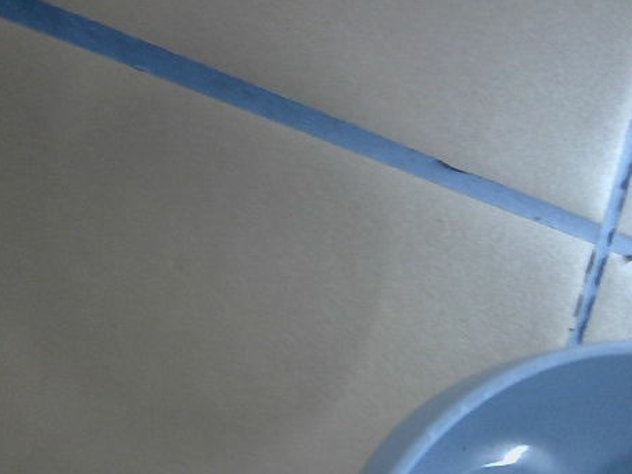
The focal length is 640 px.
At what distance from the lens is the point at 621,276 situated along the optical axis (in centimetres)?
31.3

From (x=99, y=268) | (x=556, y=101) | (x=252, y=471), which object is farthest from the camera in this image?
(x=556, y=101)

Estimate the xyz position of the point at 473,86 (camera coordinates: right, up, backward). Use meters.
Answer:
(0.064, 0.061, -0.272)

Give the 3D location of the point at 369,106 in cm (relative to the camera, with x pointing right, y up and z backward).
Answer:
(2.0, 5.0, -25.2)

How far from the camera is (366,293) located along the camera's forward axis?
0.255 metres

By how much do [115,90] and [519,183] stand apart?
171mm

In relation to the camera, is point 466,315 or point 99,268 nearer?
point 99,268

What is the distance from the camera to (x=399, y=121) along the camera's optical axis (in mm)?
258

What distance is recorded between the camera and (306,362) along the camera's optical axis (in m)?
0.246

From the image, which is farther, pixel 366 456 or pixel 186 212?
pixel 366 456

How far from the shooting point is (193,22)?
22.2 cm

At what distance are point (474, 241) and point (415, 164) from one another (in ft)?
0.143

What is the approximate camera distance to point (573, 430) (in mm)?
190

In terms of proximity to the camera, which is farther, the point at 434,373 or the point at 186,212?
the point at 434,373

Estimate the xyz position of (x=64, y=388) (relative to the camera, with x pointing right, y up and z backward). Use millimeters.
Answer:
(-84, -51, -208)

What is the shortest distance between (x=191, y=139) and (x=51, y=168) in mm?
47

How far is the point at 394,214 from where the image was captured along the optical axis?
0.849 ft

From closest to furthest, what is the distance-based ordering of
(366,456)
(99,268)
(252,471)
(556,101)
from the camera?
(99,268) → (252,471) → (366,456) → (556,101)

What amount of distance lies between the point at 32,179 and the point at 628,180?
25.9 cm

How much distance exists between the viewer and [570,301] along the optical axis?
0.987 feet

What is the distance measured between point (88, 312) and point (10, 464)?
2.19 inches

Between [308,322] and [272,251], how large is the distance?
0.102ft

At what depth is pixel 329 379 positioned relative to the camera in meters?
0.250
